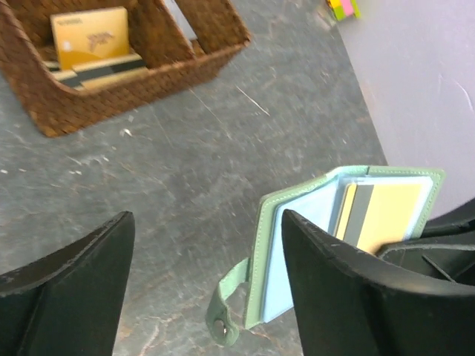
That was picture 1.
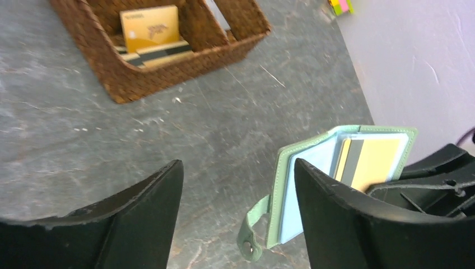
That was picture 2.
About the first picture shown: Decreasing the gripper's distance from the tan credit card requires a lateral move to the left.
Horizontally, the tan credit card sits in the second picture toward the left.
